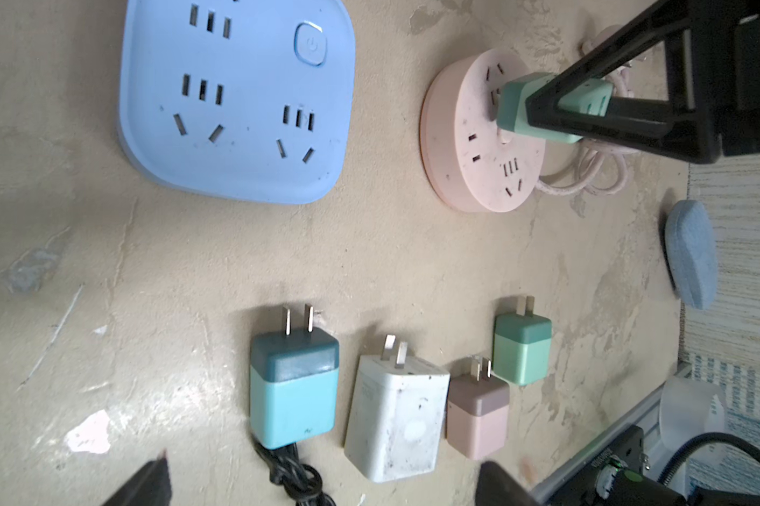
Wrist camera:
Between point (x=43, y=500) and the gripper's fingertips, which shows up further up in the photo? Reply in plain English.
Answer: In the photo, the gripper's fingertips appear further up.
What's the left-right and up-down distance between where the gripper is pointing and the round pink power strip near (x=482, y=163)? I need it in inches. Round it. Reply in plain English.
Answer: 4 inches to the right and 1 inch up to line up with the round pink power strip near (x=482, y=163).
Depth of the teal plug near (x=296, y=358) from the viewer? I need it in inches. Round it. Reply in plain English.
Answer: Estimated at 7 inches.
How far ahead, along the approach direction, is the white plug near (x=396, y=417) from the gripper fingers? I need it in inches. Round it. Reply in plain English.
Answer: Roughly 3 inches.
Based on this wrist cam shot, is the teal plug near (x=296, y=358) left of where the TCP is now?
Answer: Yes
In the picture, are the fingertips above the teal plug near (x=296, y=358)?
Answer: No.
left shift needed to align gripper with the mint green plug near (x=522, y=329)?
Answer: No
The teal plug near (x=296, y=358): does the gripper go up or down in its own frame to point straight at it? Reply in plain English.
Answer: To aim directly at the teal plug near (x=296, y=358), the end effector must shift, in its own frame, down.
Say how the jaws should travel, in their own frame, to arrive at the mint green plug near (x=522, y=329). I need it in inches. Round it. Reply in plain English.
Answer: In the end effector's own frame, reaching the mint green plug near (x=522, y=329) takes a move of 6 inches to the right, 4 inches down and 6 inches forward.
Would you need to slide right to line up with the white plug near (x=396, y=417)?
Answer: Yes
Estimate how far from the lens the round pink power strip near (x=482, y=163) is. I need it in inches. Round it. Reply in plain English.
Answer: I'd say 9 inches.
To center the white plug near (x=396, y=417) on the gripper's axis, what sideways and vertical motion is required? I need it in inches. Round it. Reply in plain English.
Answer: The sideways and vertical offset from the gripper's axis to the white plug near (x=396, y=417) is 2 inches to the right and 4 inches down.
